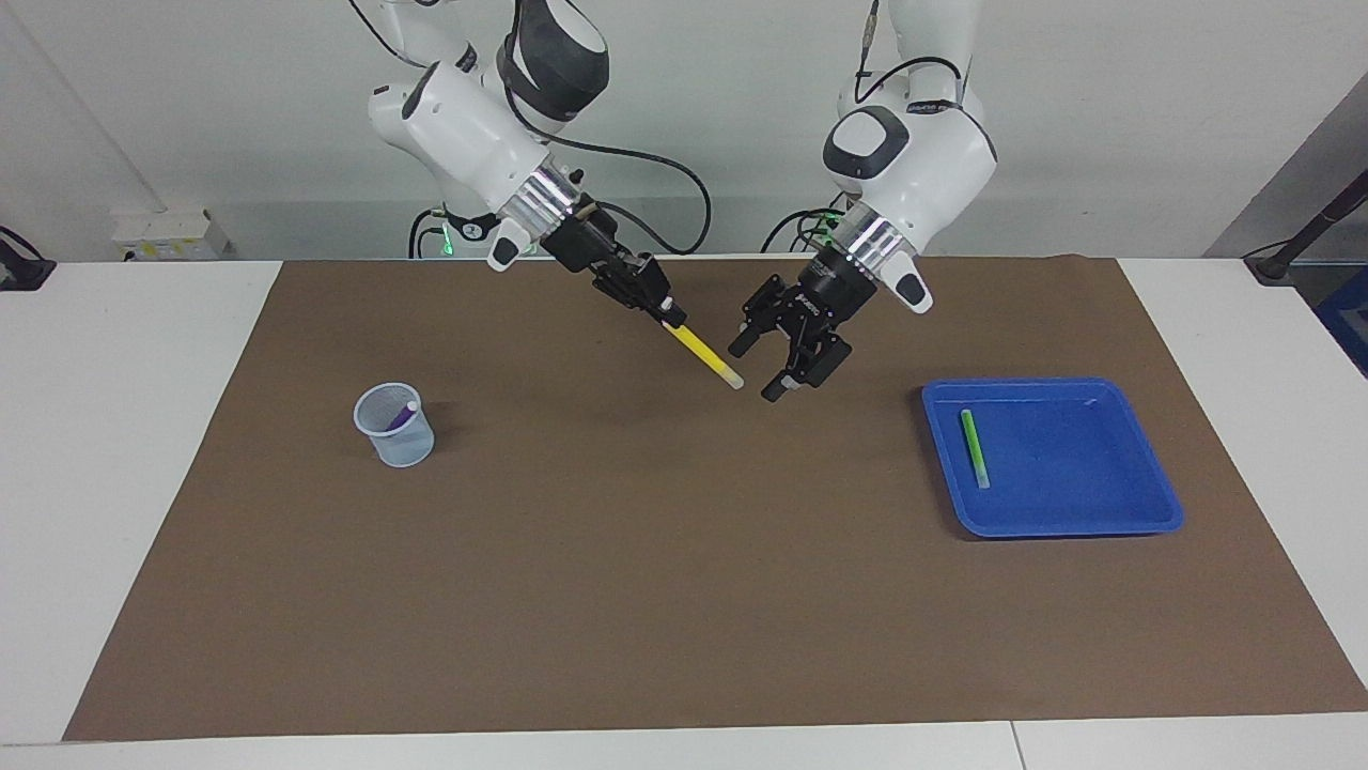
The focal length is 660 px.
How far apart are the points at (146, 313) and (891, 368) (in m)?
1.28
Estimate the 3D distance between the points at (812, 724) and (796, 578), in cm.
17.9
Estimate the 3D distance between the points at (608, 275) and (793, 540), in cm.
46.3
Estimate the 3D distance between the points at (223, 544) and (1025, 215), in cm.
216.3
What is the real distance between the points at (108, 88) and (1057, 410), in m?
2.17
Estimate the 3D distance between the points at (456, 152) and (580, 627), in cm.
58.6
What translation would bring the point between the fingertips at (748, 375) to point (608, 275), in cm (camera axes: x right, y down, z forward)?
-15.6, -10.8, -4.4
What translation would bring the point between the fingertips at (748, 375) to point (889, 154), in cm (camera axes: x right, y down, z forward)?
13.6, -22.5, -8.4
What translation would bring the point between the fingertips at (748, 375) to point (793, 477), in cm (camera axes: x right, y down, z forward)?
8.9, 14.8, 22.7
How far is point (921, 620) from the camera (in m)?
0.86
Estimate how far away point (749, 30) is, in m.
1.53
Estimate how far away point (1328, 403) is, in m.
1.09
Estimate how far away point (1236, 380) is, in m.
1.11
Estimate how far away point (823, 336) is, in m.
0.71
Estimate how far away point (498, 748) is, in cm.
76.8
